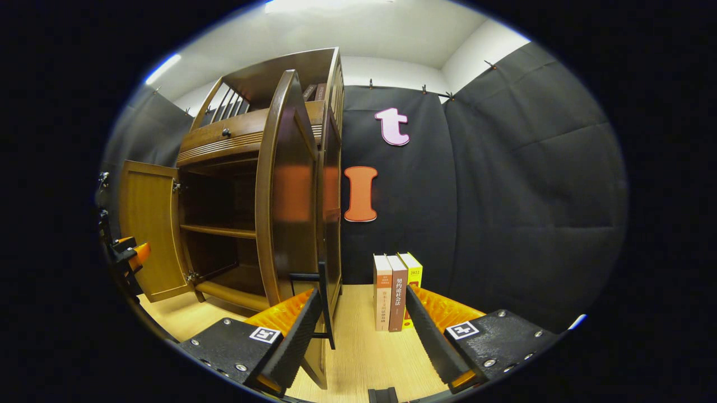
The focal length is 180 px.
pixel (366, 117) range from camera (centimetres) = 96.2
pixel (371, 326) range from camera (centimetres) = 50.3
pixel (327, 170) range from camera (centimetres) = 48.2
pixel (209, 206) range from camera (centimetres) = 70.1
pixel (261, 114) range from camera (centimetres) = 40.3
